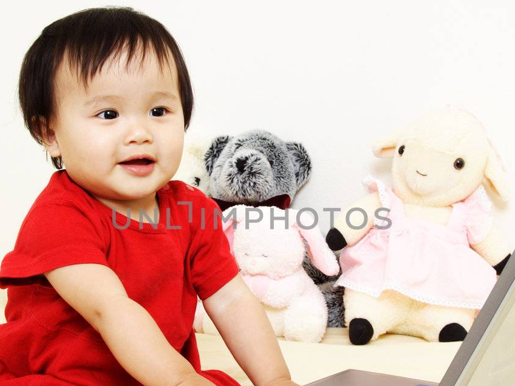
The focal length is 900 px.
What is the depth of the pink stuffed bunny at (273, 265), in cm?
152.1
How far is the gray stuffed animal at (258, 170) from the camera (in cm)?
162.8
